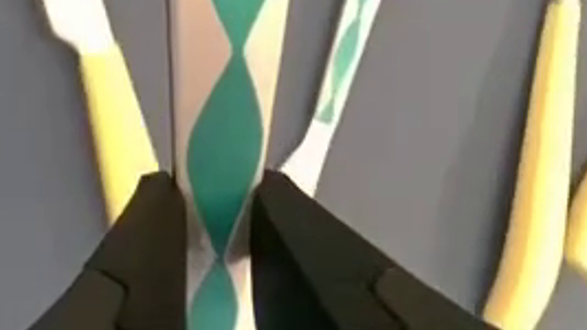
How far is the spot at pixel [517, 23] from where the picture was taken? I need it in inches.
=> 10.1
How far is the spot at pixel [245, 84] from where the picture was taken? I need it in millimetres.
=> 94
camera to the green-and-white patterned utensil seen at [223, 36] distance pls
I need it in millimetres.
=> 90
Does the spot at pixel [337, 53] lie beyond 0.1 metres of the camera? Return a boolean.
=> True
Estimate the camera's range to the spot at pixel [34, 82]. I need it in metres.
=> 0.172
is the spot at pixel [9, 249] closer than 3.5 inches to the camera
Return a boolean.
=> False
